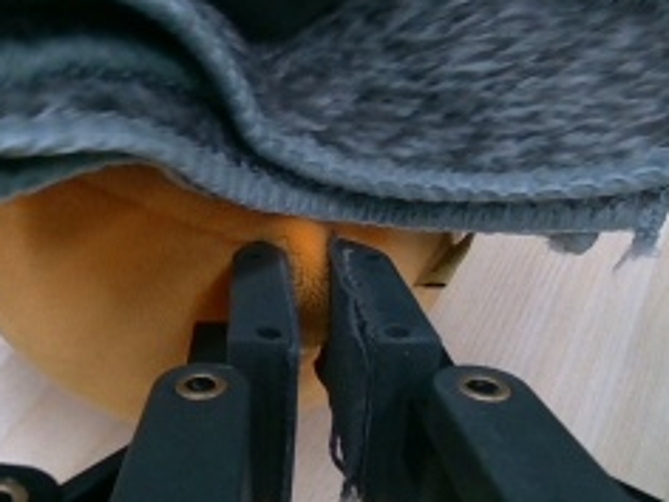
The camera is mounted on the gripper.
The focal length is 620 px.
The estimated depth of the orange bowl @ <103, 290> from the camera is 10.2 cm.
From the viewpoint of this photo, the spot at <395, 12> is 9.4 cm away.
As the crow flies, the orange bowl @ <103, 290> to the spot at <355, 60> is 5.6 cm.
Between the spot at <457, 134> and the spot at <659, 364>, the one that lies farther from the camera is the spot at <659, 364>.
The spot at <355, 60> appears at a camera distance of 9.2 cm.
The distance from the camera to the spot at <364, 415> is 7.9 cm.
